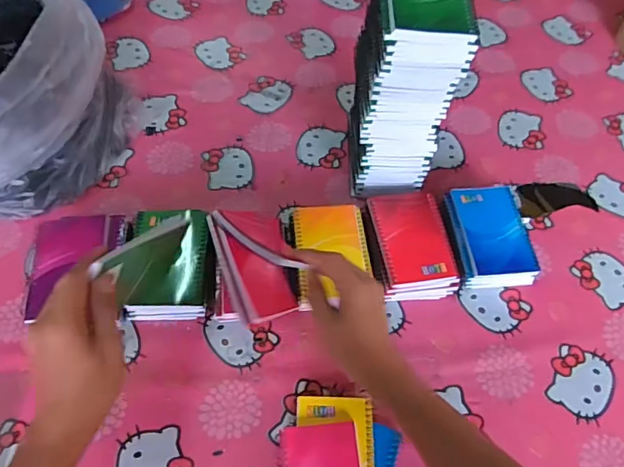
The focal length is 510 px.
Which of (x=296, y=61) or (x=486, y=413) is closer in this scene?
(x=486, y=413)

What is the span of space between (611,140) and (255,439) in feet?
2.339

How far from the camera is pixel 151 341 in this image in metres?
0.598

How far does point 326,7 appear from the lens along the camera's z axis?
3.197 ft

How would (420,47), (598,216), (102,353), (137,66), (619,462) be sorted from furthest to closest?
(137,66) → (598,216) → (619,462) → (420,47) → (102,353)

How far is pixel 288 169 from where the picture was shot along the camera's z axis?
0.750 meters

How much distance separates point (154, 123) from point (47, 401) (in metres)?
0.511

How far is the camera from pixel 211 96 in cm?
83.1

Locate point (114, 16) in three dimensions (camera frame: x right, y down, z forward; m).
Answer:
(-0.357, -0.393, 0.920)

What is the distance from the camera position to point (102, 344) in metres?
0.394

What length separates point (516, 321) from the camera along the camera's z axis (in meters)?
0.636

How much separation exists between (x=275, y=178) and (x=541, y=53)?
0.566 metres

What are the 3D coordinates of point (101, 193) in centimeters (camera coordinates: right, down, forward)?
(-29.6, -5.7, 71.4)

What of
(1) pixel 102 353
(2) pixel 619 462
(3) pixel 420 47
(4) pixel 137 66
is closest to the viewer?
(1) pixel 102 353

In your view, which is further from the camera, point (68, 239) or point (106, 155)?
point (106, 155)

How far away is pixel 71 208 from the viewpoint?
68.5 cm

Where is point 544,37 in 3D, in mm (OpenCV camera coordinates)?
(438, -369, 955)

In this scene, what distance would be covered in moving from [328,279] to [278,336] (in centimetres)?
17.6

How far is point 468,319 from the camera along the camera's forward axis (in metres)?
0.635

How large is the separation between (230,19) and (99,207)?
463 mm

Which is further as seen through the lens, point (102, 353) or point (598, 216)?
point (598, 216)

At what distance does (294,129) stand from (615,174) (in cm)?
49.7

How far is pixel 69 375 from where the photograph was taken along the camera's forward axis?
1.244 feet
